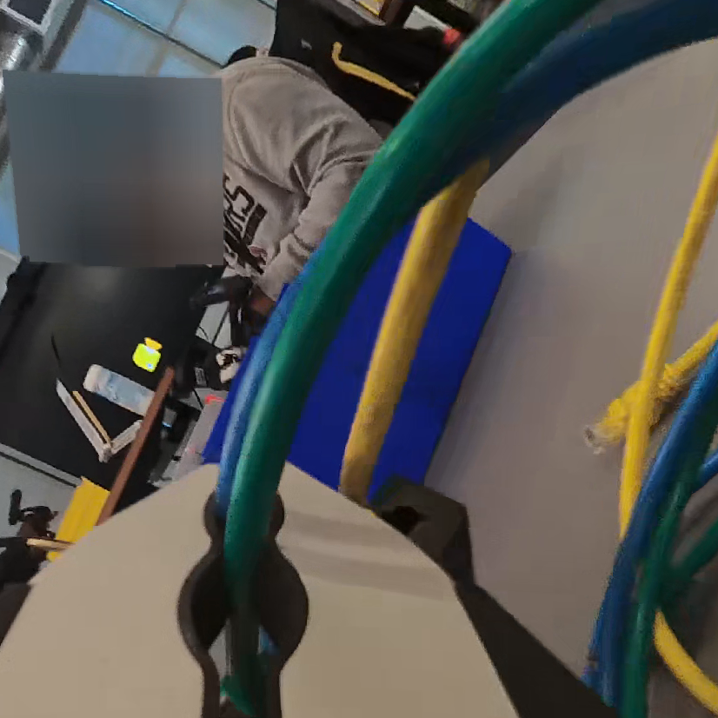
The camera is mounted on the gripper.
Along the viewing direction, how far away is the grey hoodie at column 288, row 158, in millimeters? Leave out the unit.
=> 1333
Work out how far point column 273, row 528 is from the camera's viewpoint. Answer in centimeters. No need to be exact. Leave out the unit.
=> 10
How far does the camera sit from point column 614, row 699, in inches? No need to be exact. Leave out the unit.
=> 7
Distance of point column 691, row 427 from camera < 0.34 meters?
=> yep
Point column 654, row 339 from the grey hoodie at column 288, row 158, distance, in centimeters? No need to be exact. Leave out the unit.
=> 114
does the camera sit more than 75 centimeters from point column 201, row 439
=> yep
